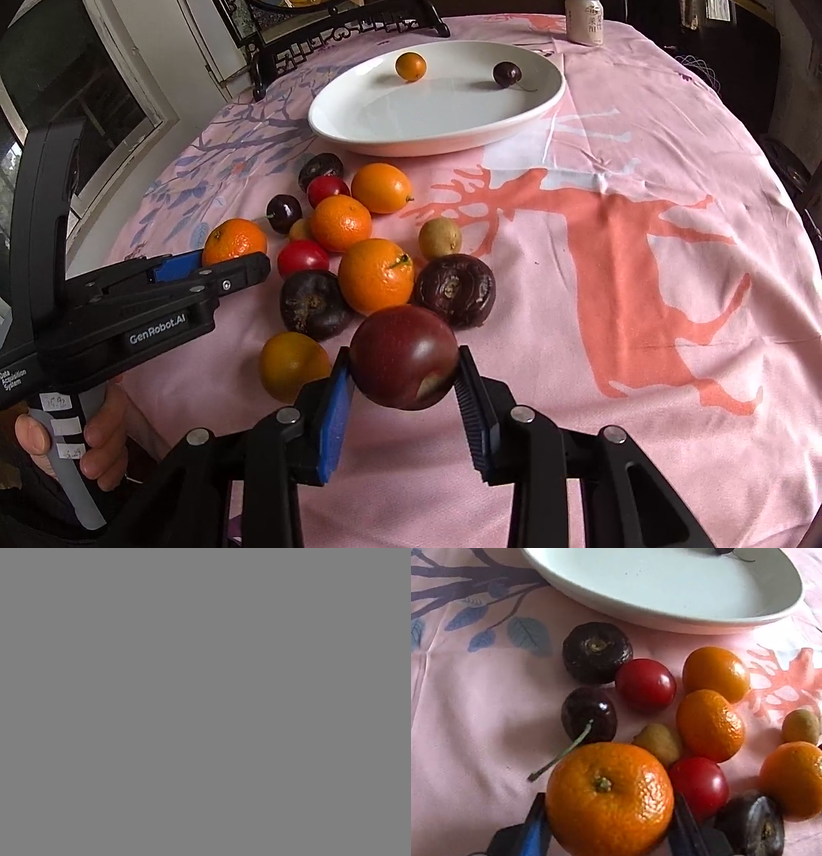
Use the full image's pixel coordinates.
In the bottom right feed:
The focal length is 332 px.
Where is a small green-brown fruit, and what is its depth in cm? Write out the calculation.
Position in the image: (658, 744)
Edge pixels: (642, 729), (679, 757)
Span in pixels = sqrt((679 - 642)^2 + (757 - 729)^2) = 46 px
Physical span ≈ 2.2 cm
Distance from the camera = focal length * physical span / span in pixels = 332 * 2.2 / 46 = 15.9 cm
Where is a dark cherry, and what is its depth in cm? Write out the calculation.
Position in the image: (588, 713)
Edge pixels: (561, 716), (615, 712)
Span in pixels = sqrt((615 - 561)^2 + (716 - 712)^2) = 54 px
Physical span ≈ 2.6 cm
Distance from the camera = focal length * physical span / span in pixels = 332 * 2.6 / 54 = 16.0 cm
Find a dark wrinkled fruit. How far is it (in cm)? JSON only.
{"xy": [597, 652], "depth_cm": 18.2}
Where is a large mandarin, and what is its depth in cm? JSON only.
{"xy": [609, 802], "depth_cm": 10.0}
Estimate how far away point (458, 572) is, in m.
0.25
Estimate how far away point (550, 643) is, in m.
0.21
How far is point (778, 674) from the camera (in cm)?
21.5
